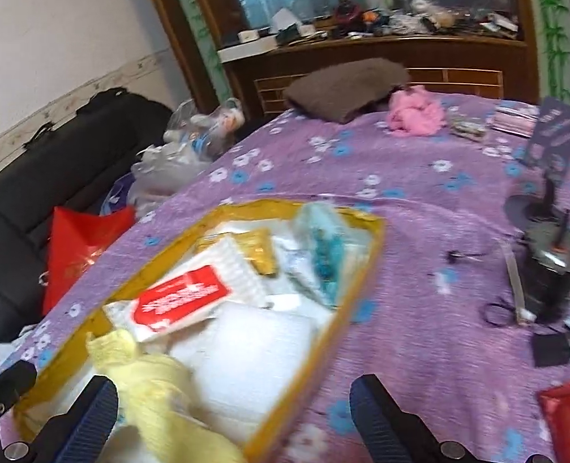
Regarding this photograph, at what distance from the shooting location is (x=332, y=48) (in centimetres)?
118.3

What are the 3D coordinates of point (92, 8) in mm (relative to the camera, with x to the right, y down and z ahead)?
(-891, -1196, 1349)

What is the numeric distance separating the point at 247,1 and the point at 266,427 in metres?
1.790

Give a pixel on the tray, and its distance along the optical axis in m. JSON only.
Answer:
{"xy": [364, 261], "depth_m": 0.247}

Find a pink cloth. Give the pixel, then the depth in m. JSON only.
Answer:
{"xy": [415, 119], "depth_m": 0.505}

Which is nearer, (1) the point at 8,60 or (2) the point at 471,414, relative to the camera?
(2) the point at 471,414

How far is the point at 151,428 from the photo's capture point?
146 mm

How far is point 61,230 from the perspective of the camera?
0.829 m

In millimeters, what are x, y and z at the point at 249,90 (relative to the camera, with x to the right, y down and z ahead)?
(-135, -633, 1489)

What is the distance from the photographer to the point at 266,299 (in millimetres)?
283

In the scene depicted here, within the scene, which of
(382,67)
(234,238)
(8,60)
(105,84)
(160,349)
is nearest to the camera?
(160,349)

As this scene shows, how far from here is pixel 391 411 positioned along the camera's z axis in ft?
0.282

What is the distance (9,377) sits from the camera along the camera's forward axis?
0.422ft

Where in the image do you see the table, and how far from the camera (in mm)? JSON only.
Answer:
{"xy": [427, 215], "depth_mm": 326}

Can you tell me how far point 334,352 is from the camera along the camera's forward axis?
0.739ft

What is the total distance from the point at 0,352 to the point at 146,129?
1.058 metres

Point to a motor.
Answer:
(548, 283)

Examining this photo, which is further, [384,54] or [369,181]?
[384,54]

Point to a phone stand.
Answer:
(551,148)

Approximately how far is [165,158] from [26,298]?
2.122ft

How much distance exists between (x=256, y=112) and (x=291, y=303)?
140.3cm

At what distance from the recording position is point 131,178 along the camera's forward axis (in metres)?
1.198
